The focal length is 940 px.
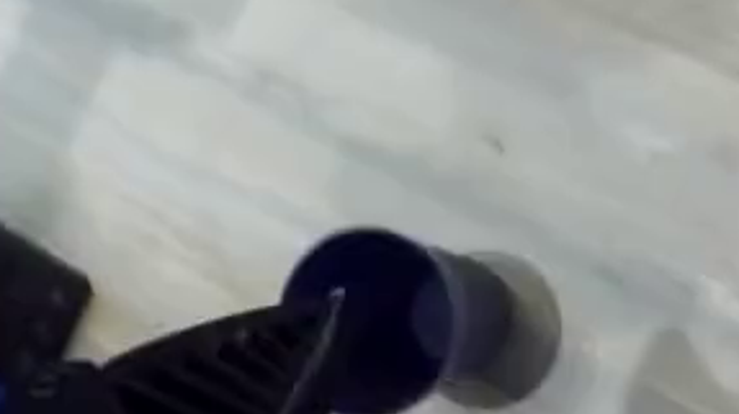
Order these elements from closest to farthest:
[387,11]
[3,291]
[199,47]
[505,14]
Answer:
[505,14], [387,11], [199,47], [3,291]

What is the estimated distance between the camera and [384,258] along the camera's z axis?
422mm

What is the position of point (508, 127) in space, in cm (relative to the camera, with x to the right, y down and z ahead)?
(6.8, -3.9, 45.9)

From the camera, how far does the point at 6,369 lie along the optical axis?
57.8 centimetres

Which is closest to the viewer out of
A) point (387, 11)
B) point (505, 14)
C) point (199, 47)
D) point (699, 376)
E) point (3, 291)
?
point (699, 376)

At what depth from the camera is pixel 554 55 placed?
45.2cm

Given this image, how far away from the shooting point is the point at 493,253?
458 mm

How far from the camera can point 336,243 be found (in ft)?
1.273

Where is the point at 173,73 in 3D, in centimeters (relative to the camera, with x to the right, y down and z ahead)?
(-10.5, -7.4, 55.2)

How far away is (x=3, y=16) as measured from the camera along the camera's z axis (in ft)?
2.007

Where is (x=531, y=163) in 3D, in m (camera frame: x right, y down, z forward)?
(0.078, -0.021, 0.452)

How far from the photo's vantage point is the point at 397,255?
1.391ft

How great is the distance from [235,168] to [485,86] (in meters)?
0.147

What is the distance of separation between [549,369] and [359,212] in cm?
12.8

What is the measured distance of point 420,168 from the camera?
18.85 inches

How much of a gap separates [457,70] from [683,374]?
186 mm

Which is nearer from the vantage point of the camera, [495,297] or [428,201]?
[495,297]

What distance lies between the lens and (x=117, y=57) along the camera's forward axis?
0.571m

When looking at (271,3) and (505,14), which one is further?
(271,3)

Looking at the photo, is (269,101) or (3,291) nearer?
(269,101)

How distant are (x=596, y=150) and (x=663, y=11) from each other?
0.073m

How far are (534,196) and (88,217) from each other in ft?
0.862

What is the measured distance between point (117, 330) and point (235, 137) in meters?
0.128
